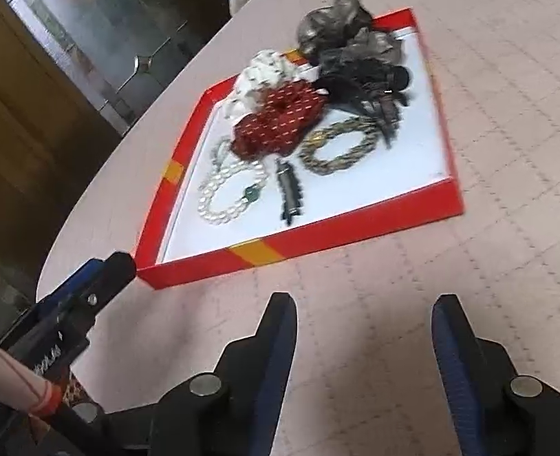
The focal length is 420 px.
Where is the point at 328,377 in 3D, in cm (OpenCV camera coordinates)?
(2.4, 8.3, 22.4)

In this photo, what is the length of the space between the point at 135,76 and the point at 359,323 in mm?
996

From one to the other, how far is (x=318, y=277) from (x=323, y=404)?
0.085m

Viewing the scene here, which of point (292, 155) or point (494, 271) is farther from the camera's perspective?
point (292, 155)

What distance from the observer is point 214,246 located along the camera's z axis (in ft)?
1.128

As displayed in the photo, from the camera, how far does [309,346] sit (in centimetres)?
24.4

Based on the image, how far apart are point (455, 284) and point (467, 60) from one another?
0.226 m

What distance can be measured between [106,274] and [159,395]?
112mm

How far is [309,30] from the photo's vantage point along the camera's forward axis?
0.382 meters

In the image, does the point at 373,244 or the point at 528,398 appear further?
the point at 373,244

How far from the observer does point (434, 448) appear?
0.171 meters

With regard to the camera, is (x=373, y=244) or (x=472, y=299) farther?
(x=373, y=244)

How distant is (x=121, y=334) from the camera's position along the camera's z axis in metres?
0.360

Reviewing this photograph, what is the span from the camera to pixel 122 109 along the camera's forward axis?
3.317ft

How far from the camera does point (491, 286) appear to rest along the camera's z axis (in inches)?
8.05

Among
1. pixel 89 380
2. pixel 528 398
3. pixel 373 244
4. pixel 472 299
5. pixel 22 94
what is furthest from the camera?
pixel 22 94

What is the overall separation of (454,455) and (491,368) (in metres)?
0.119

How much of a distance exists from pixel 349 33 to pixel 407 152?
156mm

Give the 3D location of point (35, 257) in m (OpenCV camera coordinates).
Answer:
(-0.607, 0.082, 0.915)

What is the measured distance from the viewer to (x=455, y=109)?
0.993ft

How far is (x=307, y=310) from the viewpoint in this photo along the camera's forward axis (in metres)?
0.261

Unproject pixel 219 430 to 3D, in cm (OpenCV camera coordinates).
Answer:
(-1.3, 3.9, 7.5)

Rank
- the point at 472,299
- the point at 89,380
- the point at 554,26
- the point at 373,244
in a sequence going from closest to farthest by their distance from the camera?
the point at 472,299 < the point at 373,244 < the point at 554,26 < the point at 89,380
